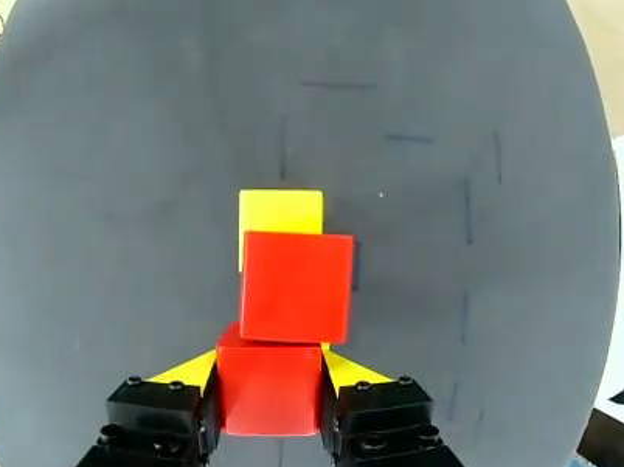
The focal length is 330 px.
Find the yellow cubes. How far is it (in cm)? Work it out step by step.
Location: (280, 208)
Opposite edges: (239, 230), (322, 230)
Apparent size = 322 - 239 = 83 px
True size ≈ 2.9 cm
Distance = focal length * true size / apparent size = 330 * 2.9 / 83 = 11.5 cm
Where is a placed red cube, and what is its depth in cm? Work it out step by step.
Location: (298, 286)
Opposite edges: (243, 284), (351, 291)
Apparent size = sqrt((351 - 243)^2 + (291 - 284)^2) = 108 px
True size ≈ 2.8 cm
Distance = focal length * true size / apparent size = 330 * 2.8 / 108 = 8.6 cm
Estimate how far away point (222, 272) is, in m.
0.204
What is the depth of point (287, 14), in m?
0.207
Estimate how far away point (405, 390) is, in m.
0.074
